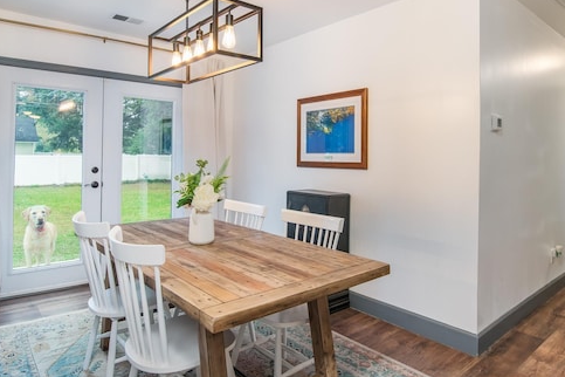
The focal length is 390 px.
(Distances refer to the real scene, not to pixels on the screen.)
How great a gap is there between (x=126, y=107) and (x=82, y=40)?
28.2 inches

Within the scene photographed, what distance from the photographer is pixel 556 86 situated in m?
3.44

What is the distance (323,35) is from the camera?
346 centimetres

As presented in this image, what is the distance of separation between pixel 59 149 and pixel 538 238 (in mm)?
4338

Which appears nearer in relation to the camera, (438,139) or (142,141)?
(438,139)

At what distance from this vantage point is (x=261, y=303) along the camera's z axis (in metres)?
1.33

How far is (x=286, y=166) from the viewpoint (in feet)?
12.9

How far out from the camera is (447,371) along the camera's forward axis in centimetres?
231

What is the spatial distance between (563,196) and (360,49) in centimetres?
247

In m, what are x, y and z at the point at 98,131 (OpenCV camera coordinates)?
(-1.79, -0.56, 3.80)

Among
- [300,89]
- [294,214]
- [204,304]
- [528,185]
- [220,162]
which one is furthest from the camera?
[220,162]

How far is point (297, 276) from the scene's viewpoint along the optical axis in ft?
5.31

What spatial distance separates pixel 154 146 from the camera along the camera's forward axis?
13.7ft

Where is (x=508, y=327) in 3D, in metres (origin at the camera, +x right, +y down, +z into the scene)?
(1.65, 1.01, 2.82)

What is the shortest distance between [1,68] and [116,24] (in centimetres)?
101

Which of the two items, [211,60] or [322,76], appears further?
[211,60]

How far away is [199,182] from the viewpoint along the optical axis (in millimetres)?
2156

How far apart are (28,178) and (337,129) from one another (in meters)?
2.79

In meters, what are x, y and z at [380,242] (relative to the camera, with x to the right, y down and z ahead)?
(0.78, 0.43, 3.06)

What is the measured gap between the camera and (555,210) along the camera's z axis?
11.5 feet

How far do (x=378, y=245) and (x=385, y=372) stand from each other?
3.34 ft

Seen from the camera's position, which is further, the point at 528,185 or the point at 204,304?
the point at 528,185

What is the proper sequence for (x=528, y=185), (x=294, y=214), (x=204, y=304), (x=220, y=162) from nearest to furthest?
(x=204, y=304), (x=294, y=214), (x=528, y=185), (x=220, y=162)
